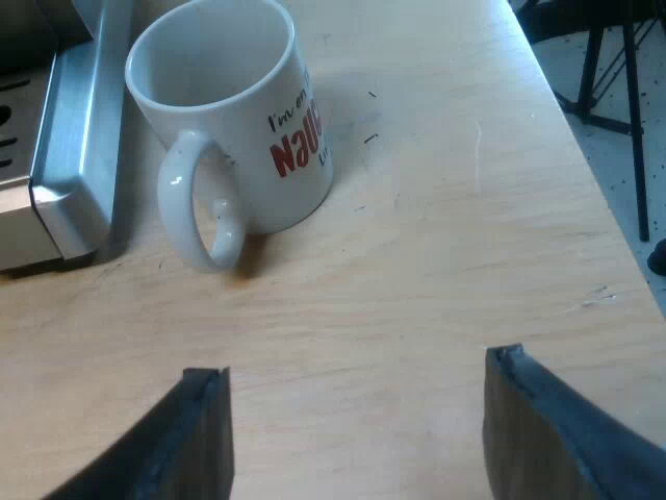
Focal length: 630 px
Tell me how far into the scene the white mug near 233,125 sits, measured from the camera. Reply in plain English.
Maybe 28.4 cm.

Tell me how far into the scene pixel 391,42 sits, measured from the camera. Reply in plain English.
Maybe 42.4 cm.

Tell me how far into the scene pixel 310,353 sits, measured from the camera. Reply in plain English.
Maybe 30.6 cm.

